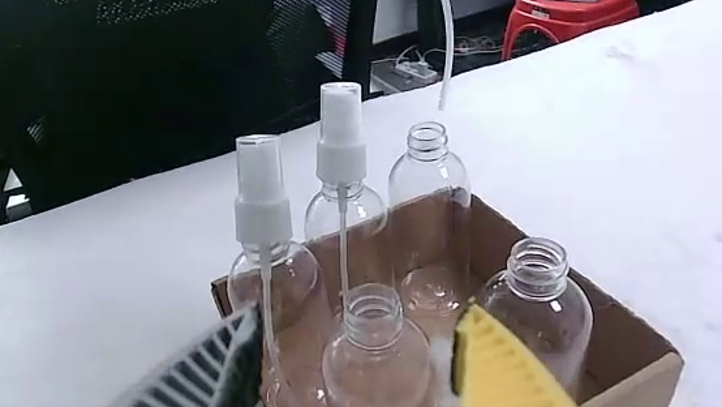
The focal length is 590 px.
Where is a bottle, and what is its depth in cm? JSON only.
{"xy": [378, 377], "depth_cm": 19.3}
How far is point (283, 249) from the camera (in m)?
0.233
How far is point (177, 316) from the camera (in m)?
0.361
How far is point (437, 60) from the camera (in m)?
2.537
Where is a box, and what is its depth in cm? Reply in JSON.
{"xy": [634, 367], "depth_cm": 25.7}
